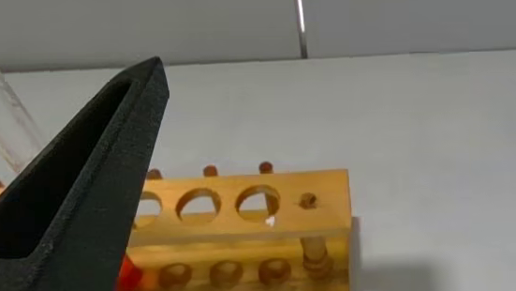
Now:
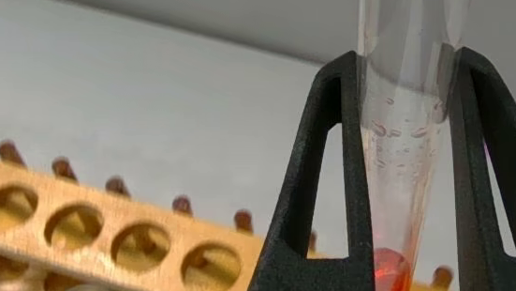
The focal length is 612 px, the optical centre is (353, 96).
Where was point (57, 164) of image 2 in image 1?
out of view
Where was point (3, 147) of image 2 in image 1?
out of view
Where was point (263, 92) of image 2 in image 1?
[38, 105]
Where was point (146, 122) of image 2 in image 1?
out of view
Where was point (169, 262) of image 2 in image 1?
out of view
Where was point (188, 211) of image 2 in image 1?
out of view
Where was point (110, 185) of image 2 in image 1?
out of view
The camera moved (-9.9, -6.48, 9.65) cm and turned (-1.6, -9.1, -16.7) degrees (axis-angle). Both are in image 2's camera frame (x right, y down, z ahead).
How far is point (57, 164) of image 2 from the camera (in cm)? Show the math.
In image 1: out of view, so can't triangulate
Depth by eye: about 27.2 cm
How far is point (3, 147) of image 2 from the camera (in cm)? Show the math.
In image 1: out of view, so can't triangulate
Depth by eye: about 27.8 cm
